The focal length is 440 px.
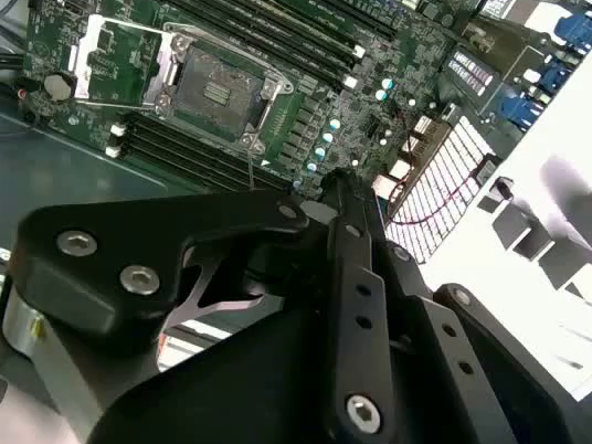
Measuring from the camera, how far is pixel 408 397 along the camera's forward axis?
8.2 centimetres

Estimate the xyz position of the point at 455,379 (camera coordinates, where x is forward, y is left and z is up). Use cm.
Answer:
(7.8, -2.9, -2.9)

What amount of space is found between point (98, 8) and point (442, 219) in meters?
0.281

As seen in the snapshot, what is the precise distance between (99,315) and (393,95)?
0.996ft

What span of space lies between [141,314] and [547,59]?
225mm

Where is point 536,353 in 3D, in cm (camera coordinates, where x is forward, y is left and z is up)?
(48.8, -27.8, -15.3)

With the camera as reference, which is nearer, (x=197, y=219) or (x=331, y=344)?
(x=331, y=344)

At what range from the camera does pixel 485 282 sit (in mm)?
440

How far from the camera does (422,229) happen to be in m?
0.273

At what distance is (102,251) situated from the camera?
0.259 feet

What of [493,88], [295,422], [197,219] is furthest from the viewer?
[493,88]

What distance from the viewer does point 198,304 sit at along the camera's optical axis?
106 mm

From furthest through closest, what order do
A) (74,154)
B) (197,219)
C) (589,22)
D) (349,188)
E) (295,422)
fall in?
(74,154)
(589,22)
(349,188)
(197,219)
(295,422)

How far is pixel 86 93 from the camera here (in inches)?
11.97

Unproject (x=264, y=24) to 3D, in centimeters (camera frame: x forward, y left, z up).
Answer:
(31.3, 2.2, 14.0)

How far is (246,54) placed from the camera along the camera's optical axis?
325 millimetres

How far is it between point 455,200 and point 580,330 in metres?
0.345

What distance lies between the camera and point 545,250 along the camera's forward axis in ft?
1.189

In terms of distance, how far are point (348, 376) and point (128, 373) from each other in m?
0.036

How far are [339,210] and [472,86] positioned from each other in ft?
0.526

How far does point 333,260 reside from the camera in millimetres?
104

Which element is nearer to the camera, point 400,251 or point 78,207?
point 78,207

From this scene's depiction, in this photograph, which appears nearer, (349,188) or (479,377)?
(479,377)
